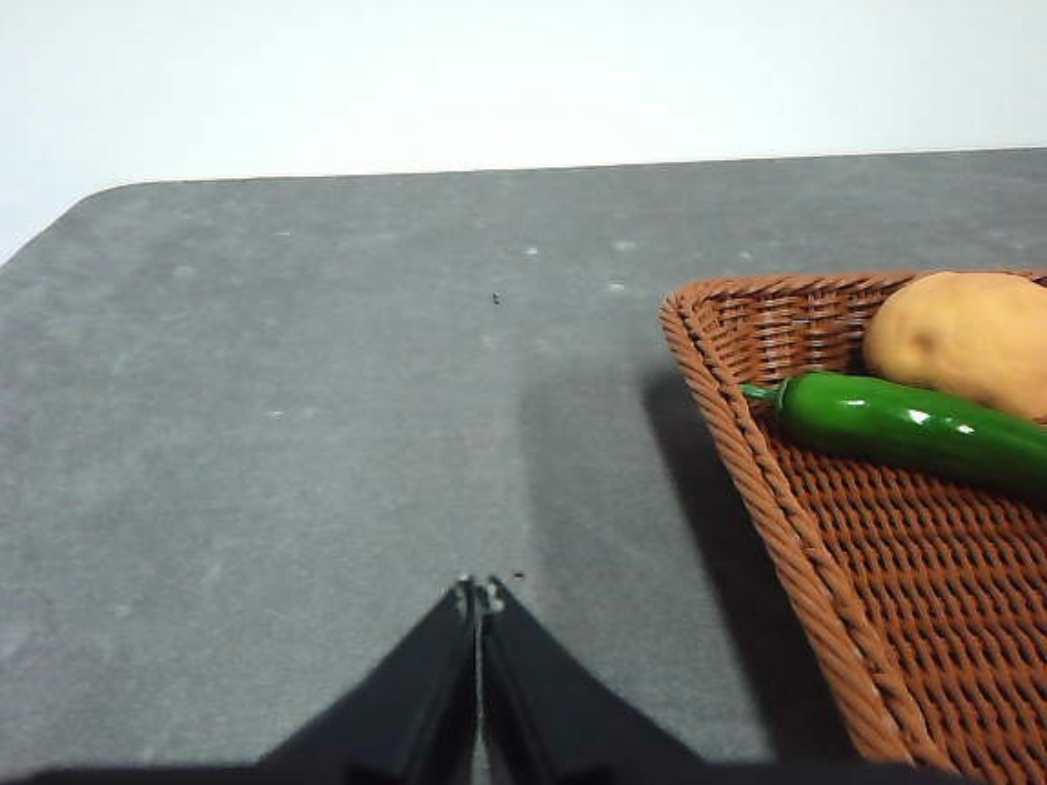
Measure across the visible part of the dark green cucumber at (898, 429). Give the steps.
Real size ~ 3.0 cm
Edges: (890, 462), (909, 386)
Apparent size = sqrt((909 - 890)**2 + (462 - 386)**2) = 78 px
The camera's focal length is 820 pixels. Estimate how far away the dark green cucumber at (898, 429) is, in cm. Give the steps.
Depth = focal length * real size / apparent size = 820 * 3.0 / 78 = 31.5 cm
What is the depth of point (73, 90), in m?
0.681
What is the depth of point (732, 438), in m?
0.270
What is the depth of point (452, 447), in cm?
37.3
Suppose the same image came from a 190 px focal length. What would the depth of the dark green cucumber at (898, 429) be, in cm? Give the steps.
Depth = focal length * real size / apparent size = 190 * 3.0 / 78 = 7.3 cm
